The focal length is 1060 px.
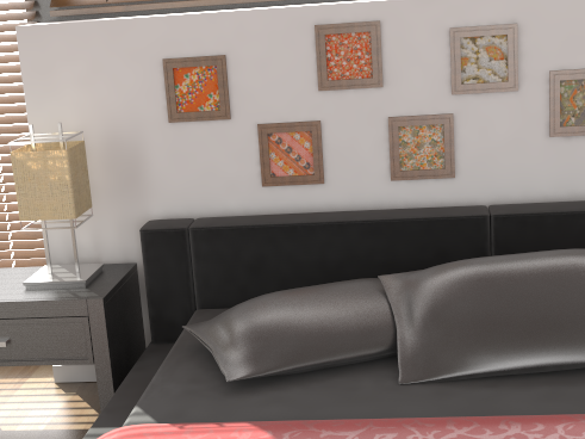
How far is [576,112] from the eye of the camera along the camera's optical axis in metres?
3.24

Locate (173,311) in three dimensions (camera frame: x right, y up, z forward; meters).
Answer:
(-0.38, -0.29, 3.33)

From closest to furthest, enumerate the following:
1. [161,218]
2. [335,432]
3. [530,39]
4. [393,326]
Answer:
1. [335,432]
2. [393,326]
3. [530,39]
4. [161,218]

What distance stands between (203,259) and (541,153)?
110 cm

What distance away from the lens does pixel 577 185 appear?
130 inches

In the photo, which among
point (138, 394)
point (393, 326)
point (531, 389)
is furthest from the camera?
point (138, 394)

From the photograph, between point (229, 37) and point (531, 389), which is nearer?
point (531, 389)

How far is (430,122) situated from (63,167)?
113cm

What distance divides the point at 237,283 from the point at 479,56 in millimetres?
1012

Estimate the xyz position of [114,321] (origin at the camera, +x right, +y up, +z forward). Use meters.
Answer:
(-0.54, -0.31, 3.18)

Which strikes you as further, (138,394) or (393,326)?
(138,394)

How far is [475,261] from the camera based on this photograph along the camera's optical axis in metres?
2.75

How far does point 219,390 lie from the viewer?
103 inches

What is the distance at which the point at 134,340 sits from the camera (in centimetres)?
338

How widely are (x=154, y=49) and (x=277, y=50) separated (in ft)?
1.27

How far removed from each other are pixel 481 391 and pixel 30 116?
1767 millimetres

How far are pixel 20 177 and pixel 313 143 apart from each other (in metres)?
0.91

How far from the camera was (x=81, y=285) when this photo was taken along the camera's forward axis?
3.22 meters

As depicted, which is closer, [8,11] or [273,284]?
[273,284]

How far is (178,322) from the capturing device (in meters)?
3.34

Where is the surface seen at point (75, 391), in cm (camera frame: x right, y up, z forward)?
(-73, -58, 352)

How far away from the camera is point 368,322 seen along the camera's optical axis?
2.74 metres

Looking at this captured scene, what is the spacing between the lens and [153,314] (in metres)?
3.34
